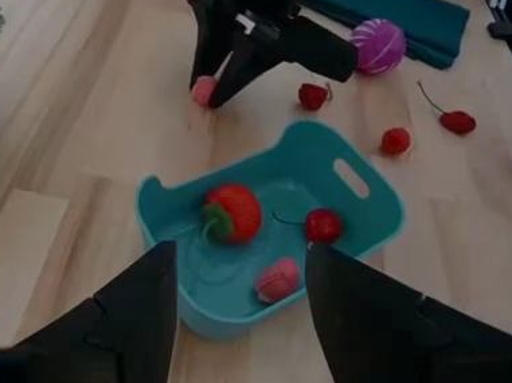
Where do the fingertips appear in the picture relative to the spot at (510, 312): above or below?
The fingertips appear above the spot at (510, 312) in the picture.
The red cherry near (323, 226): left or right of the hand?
To line up with the red cherry near (323, 226), the gripper must shift right.
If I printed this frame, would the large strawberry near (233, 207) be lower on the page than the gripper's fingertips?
No.
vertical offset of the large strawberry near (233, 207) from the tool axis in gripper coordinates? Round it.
In the gripper's frame, the vertical correction needed to align with the large strawberry near (233, 207) is 5 cm down.
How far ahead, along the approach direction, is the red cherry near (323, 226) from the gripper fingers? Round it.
Along where the gripper points, the separation between its tips and the red cherry near (323, 226) is 18 cm.
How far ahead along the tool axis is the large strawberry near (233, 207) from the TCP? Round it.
Along the tool axis, the large strawberry near (233, 207) sits beyond the tool tip by 16 cm.
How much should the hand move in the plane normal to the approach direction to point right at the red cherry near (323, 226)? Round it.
The sideways and vertical offset from the gripper's axis to the red cherry near (323, 226) is 7 cm right and 7 cm down.
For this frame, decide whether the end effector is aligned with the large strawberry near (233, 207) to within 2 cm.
no
